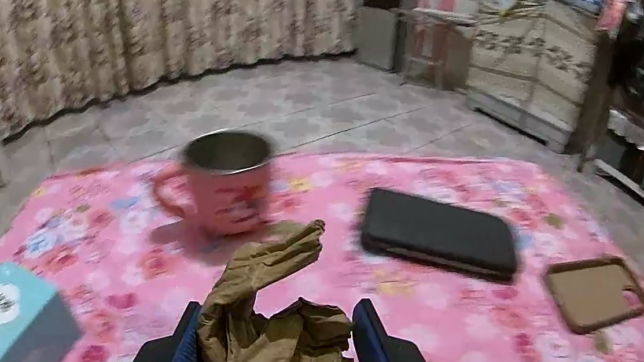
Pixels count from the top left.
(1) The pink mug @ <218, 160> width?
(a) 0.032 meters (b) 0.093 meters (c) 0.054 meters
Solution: b
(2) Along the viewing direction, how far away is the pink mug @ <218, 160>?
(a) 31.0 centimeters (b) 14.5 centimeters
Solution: a
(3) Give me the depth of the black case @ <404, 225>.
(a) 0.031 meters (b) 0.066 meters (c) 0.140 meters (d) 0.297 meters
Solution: d
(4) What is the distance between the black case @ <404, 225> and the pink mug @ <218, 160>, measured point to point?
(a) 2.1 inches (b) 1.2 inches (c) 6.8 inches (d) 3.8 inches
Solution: c
